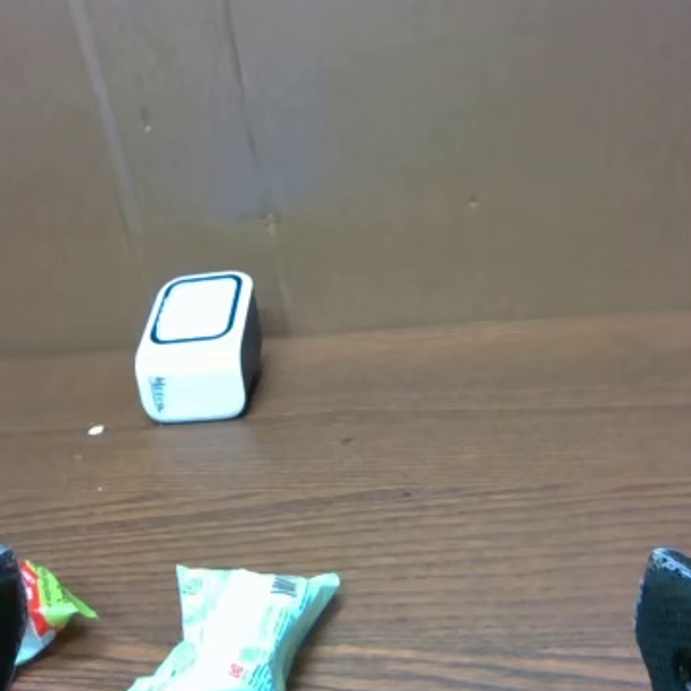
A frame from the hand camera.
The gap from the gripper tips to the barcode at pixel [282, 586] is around 22 cm.
